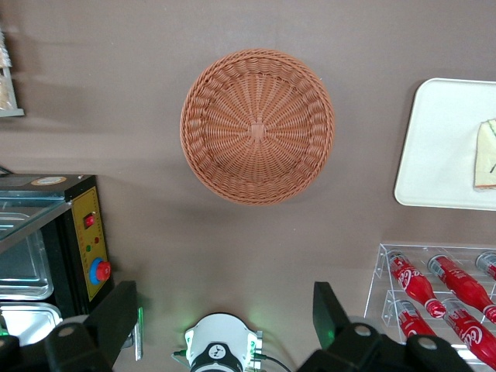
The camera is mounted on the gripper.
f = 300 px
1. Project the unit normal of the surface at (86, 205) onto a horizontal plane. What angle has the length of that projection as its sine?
89 degrees
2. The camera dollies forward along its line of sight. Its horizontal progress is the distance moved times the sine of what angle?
18 degrees
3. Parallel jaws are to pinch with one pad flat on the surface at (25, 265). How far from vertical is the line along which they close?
1 degree
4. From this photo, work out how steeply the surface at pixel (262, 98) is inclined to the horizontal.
1 degree
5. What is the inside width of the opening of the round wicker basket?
27.5 cm
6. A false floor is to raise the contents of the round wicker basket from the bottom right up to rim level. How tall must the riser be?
4.3 cm
